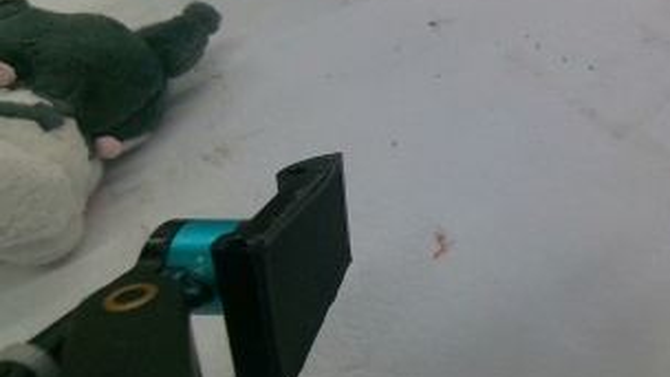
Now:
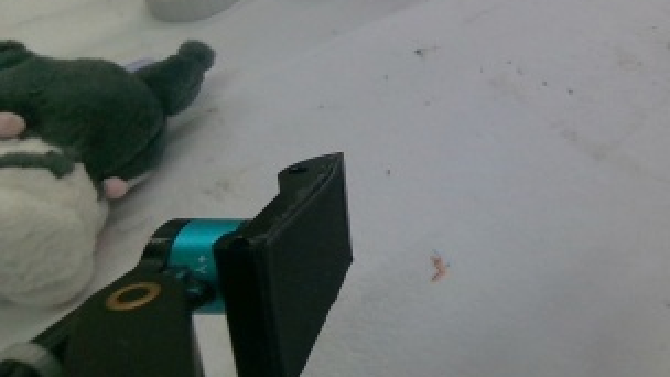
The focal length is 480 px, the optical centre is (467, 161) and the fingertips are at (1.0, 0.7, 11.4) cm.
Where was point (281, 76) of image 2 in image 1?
[288, 43]
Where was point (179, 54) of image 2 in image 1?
[184, 14]
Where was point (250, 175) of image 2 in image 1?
[250, 142]
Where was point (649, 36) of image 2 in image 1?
out of view
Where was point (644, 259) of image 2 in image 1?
[664, 244]
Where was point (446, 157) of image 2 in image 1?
[456, 131]
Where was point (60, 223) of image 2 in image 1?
[45, 177]
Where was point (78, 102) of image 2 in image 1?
[72, 55]
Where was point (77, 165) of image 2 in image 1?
[69, 120]
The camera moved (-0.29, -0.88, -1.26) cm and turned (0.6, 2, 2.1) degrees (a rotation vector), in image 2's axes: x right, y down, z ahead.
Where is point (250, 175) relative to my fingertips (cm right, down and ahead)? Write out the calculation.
In image 1: (250, 142)
Lens distortion: small
Without the rotation = (250, 142) rotated by (-0.6, -2, -2.1) degrees = (229, 155)
Parallax in x = 229 - 250 = -21 px
Pixels from centre = 229 - 467 = -238 px
Depth = (focal length · move right - pixels from centre · move ahead) / parallax = (480 · (-0.29) - (-238) · (-1.26)) / (-21) = (-139.2 - 299.88) / (-21) = -439.08 / (-21) = 20.9 cm
Right of the camera = (x - centre x) · depth / focal length = (250 - 467) · 20.9 / 480 = -9.4 cm
Down from the camera = (y - centre y) · depth / focal length = (175 - 161) · 20.9 / 480 = 0.6 cm
From the fingertips = (right, down, depth) - fingertips = (-9.4, 0.6, 20.9) - (1.0, 0.7, 11.4) = (-10.4, -0.1, 9.5) cm
Between the fingers? no
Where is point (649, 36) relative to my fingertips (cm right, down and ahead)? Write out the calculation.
In image 1: out of view, so can't triangulate
Estimated depth ≈ 28.0 cm
Right of the camera = (x - centre x) · depth / focal length = (649 - 467) · 28.0 / 480 = 10.6 cm
Down from the camera = (y - centre y) · depth / focal length = (36 - 161) · 28.0 / 480 = -7.3 cm
From the fingertips = (right, down, depth) - fingertips = (10.6, -7.3, 28.0) - (1.0, 0.7, 11.4) = (9.6, -8.0, 16.6) cm
Between the fingers? no
